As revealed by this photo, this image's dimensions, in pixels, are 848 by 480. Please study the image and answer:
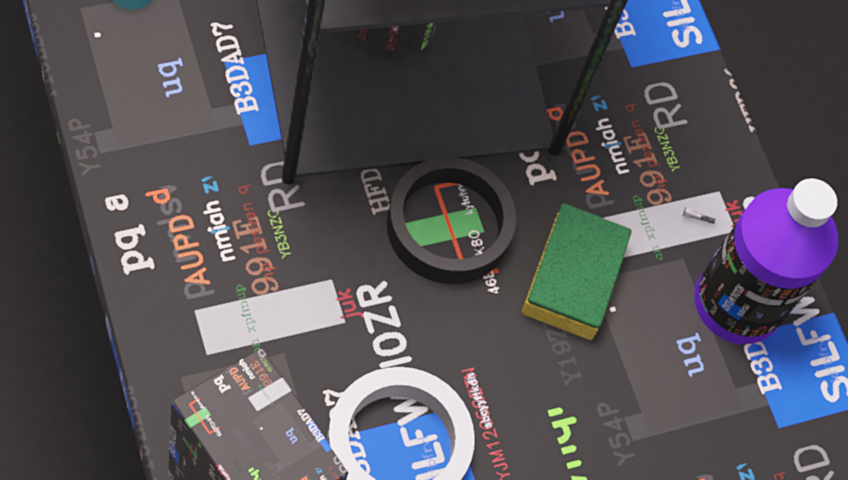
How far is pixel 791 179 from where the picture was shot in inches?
85.61

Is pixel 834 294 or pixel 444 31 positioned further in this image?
pixel 834 294

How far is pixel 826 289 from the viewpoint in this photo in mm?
2115

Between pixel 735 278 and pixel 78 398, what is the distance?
2.931 ft

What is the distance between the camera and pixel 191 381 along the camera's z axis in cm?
126.8

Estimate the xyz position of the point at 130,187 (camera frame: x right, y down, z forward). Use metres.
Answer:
(-0.218, -0.039, 1.327)

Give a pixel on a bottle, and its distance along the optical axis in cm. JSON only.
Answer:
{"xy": [768, 262], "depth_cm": 123.4}

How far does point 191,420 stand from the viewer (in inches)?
43.02

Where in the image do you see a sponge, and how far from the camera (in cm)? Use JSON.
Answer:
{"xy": [577, 271], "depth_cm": 131.8}

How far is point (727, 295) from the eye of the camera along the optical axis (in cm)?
129.5

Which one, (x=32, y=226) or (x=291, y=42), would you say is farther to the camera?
(x=32, y=226)

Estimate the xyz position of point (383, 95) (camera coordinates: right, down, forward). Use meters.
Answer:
(-0.031, -0.112, 1.387)

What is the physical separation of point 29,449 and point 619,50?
0.821 meters

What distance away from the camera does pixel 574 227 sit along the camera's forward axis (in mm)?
1334

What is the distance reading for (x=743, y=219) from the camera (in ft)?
4.100

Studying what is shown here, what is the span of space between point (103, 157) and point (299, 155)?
149mm

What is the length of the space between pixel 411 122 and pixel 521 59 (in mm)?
109

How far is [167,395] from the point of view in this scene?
1261 millimetres

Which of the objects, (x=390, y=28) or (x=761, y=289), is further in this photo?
(x=390, y=28)
